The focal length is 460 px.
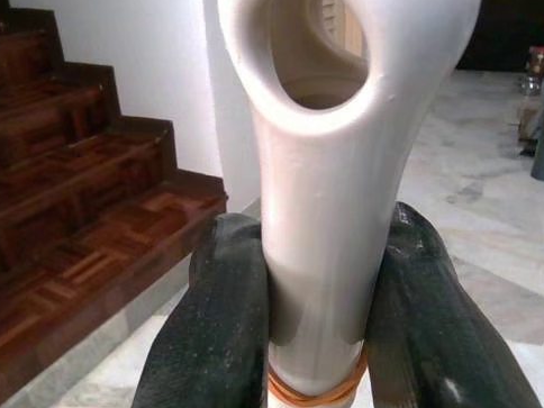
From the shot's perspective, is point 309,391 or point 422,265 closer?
point 422,265

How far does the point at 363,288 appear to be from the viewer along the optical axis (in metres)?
0.078

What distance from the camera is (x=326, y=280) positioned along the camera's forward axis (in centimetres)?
7.4

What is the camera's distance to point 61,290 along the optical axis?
1.045 m

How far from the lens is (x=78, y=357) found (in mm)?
1017

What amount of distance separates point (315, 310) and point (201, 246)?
0.029 meters

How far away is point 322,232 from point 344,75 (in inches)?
0.89

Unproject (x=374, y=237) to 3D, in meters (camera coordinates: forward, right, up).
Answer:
(0.070, 0.016, -0.005)

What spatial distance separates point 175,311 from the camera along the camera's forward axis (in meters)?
0.075

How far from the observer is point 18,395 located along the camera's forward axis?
2.986 feet

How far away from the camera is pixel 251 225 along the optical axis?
0.091 metres

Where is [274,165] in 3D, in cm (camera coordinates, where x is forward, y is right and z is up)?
(6.8, 0.0, 0.6)

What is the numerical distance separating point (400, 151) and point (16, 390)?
1057 mm

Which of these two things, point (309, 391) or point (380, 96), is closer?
point (380, 96)

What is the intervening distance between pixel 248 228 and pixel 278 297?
0.015 metres

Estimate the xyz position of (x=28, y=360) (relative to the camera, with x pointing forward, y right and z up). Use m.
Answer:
(0.913, -0.482, -0.310)

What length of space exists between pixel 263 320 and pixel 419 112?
0.039 m

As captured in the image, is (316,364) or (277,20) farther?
(316,364)

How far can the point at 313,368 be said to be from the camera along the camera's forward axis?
0.298 ft

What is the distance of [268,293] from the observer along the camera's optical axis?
0.079m

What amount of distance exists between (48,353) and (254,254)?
1028 mm
